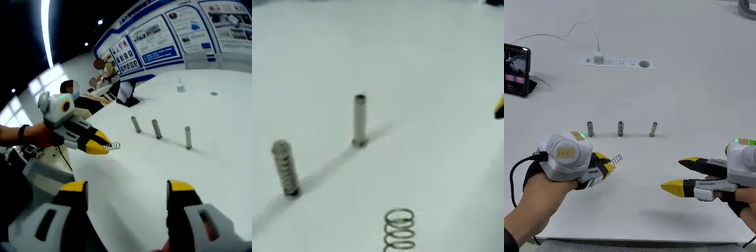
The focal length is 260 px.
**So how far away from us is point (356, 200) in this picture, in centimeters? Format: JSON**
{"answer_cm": 22.5}

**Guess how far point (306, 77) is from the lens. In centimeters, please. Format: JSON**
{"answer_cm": 40.5}

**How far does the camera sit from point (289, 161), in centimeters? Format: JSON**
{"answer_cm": 20.1}

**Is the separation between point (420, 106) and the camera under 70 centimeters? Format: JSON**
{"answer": true}

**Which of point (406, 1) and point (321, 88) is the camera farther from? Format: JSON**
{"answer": "point (406, 1)"}

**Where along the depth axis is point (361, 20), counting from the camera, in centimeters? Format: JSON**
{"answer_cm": 70.6}

